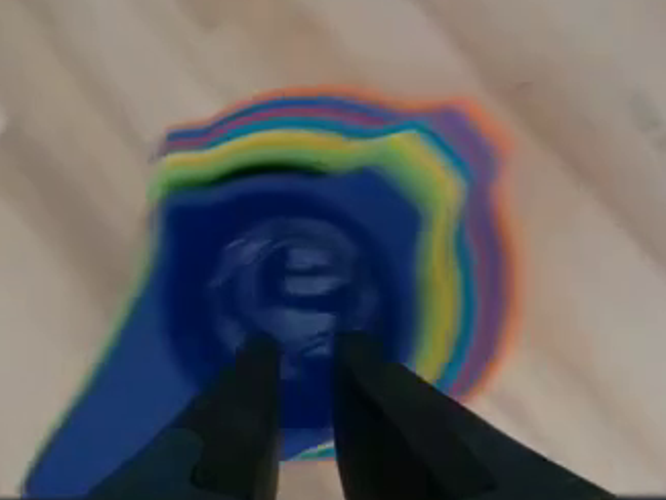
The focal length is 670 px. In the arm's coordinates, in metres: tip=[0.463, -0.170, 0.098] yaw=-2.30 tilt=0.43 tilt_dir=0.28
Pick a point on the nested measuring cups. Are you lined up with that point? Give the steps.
Nested measuring cups: at (304, 283)
Going straight down, the gripper lands at: (344, 322)
Offset right in the image ≈ -0.008 m
Offset up in the image ≈ 0.008 m
Image right, in the arm's axes = (cos(yaw), sin(yaw)) = (cos(-2.30), sin(-2.30)) = (-0.666, -0.746)
Image up, in the arm's axes = (-sin(yaw), cos(yaw)) = (0.746, -0.666)
Move = offset right × image right + offset up × image up = -0.008 × (-0.666, -0.746) + 0.008 × (0.746, -0.666) = (0.011, 0.001) m
New position = tip + move = (0.463, -0.170) + (0.011, 0.001) = (0.474, -0.169) m
Distance to move = √(0.011² + 0.001²) = 0.011 m
Lined up (within 0.02 m)? 0.011 < 0.02, so yes
